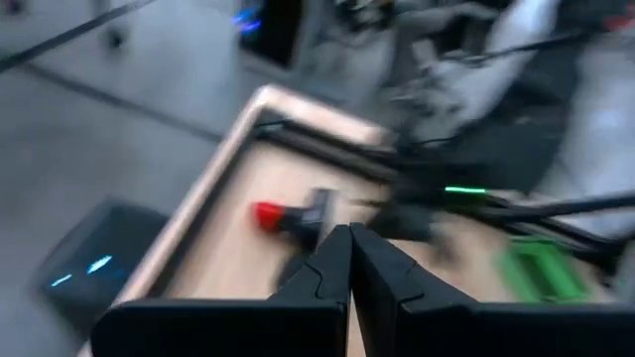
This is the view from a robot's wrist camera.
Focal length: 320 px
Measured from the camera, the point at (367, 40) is two hundred ninety centimetres away.
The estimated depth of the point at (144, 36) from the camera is two hundred four centimetres.
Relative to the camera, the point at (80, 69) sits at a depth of one hundred sixty-nine centimetres.
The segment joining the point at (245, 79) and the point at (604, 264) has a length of one hundred ninety-four centimetres.
